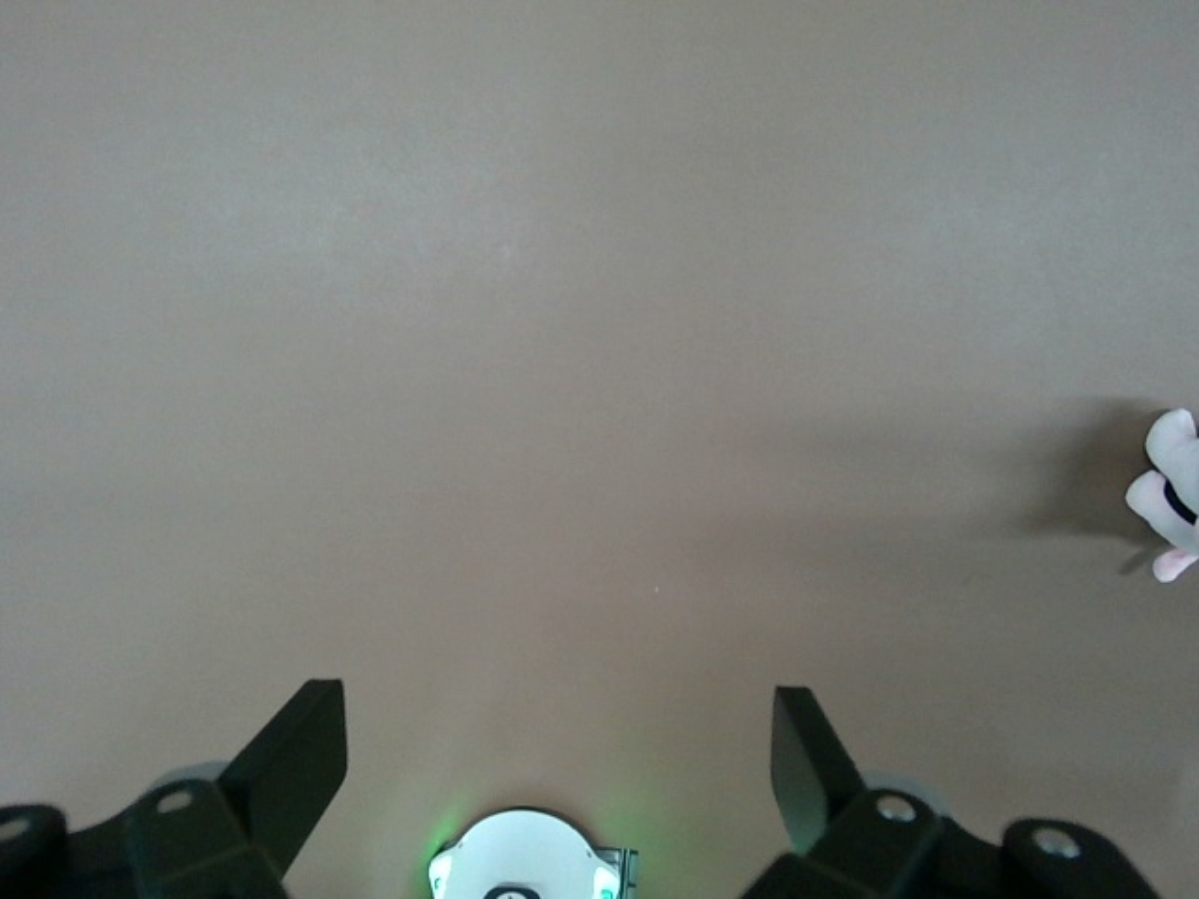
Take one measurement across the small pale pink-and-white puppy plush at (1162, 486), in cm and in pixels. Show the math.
Real size ≈ 13.2 cm
Edge pixels: (1162, 416), (1162, 581)
Size in pixels = 581 - 416 = 165 px
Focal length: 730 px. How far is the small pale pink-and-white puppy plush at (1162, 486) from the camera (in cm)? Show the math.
Depth = focal length * real size / size in pixels = 730 * 13.2 / 165 = 58.4 cm
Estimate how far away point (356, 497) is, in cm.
62.3
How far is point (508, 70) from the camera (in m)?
0.55
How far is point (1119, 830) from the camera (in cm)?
65.5
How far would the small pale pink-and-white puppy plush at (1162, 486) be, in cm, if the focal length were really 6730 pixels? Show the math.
Depth = focal length * real size / size in pixels = 6730 * 13.2 / 165 = 538.4 cm
